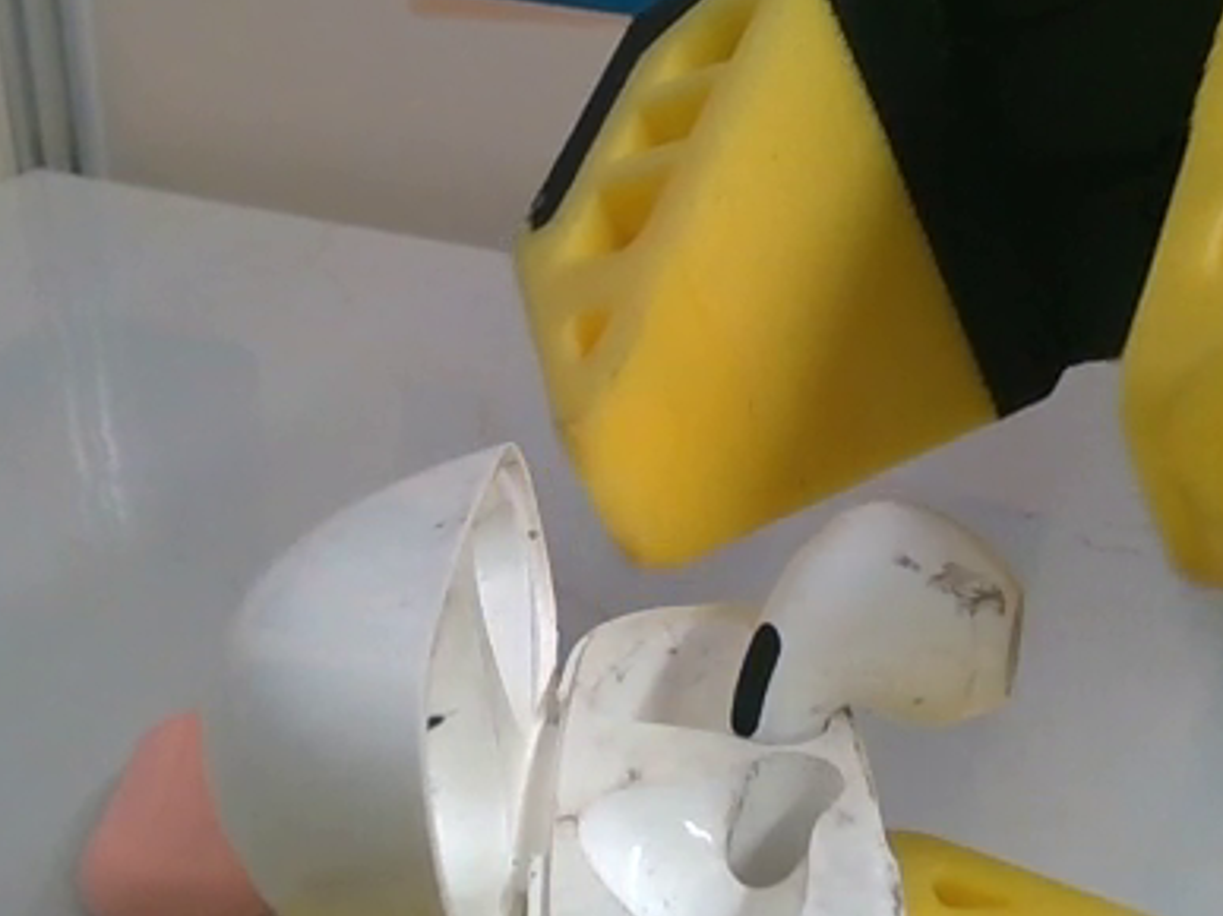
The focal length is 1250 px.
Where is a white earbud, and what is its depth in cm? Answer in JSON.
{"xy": [895, 614], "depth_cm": 7.9}
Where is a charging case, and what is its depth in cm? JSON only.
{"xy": [437, 803], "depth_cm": 6.0}
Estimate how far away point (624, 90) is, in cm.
13.3
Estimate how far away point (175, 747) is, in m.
0.292
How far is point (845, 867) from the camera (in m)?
0.069
